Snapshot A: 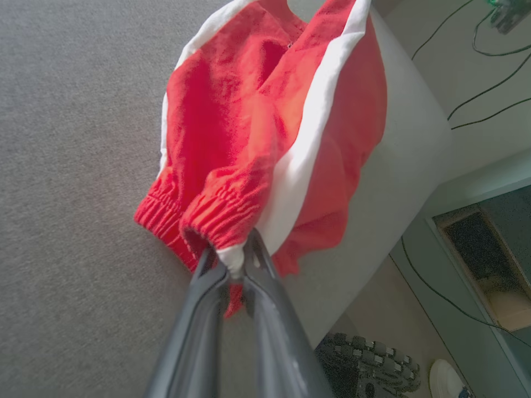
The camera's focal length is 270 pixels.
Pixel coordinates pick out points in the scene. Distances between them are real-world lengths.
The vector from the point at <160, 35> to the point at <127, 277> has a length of 165 millimeters.
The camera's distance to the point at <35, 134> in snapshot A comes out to 117 millimeters.
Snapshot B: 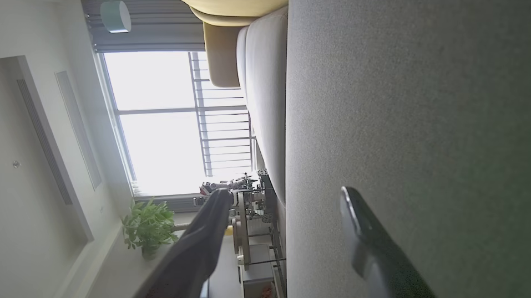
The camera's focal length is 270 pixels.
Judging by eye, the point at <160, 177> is 3792 millimeters from the camera.
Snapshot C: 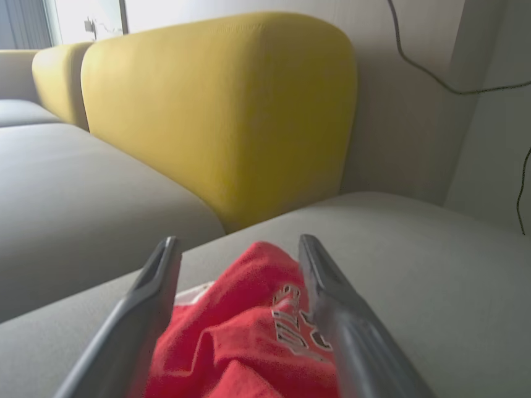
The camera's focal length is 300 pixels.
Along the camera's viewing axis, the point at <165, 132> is 692 millimeters out.
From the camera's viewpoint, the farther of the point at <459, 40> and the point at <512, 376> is the point at <459, 40>.
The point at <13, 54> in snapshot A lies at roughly 121 millimeters from the camera.
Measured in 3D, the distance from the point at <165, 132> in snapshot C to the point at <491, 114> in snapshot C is 708 millimeters.
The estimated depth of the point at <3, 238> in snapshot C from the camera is 402 millimeters.
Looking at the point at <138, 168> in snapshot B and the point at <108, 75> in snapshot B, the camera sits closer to the point at <108, 75> in snapshot B.
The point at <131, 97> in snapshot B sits 3343 millimeters from the camera.
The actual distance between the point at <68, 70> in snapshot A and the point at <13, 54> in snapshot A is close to 27 millimeters.
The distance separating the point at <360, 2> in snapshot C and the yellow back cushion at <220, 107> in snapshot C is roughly 341 millimeters.
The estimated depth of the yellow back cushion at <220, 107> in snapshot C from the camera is 533 millimeters.
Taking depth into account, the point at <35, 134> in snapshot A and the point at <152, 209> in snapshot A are 69 millimeters apart.
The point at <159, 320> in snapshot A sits 131 millimeters from the camera.
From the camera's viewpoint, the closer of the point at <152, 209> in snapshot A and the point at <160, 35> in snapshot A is the point at <152, 209> in snapshot A.
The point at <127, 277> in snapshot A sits 126 millimeters from the camera.
